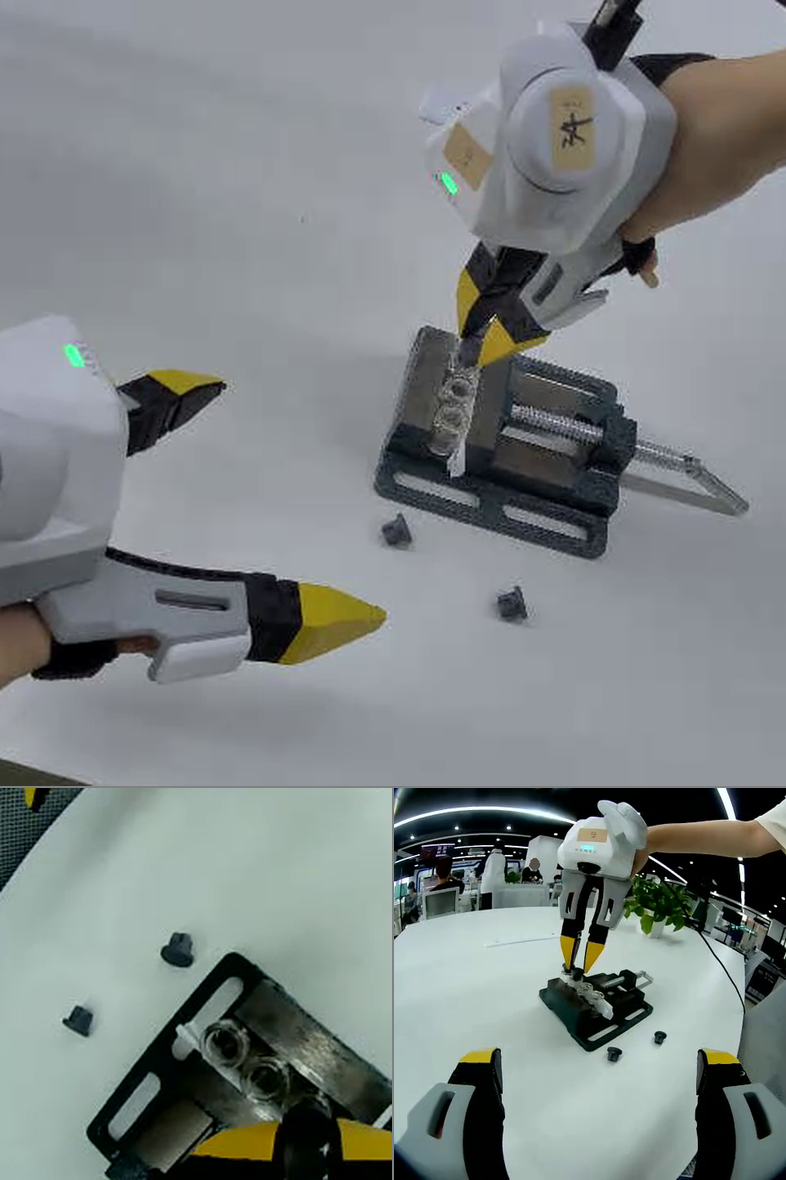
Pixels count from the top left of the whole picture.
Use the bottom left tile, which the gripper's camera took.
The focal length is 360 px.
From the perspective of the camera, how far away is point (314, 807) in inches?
7.68

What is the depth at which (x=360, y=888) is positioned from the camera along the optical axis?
0.183m

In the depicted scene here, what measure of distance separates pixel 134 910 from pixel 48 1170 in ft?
0.647

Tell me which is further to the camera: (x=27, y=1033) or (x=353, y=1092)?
(x=27, y=1033)

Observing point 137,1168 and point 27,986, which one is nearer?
point 137,1168

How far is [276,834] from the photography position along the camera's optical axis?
200mm

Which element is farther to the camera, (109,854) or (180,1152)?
(109,854)

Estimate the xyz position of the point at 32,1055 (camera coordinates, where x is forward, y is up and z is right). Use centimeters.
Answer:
(23.4, -5.1, -11.9)

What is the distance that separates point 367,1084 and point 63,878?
0.758 feet

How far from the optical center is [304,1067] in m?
0.142

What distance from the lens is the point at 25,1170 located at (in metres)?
0.232

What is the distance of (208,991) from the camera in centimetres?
19.7

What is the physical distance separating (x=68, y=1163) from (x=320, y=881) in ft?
0.821

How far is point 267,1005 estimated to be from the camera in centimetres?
14.9

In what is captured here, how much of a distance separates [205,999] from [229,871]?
7.7 centimetres

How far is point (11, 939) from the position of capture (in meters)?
0.250

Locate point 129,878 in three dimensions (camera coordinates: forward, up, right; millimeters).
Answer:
(224, 66, -46)
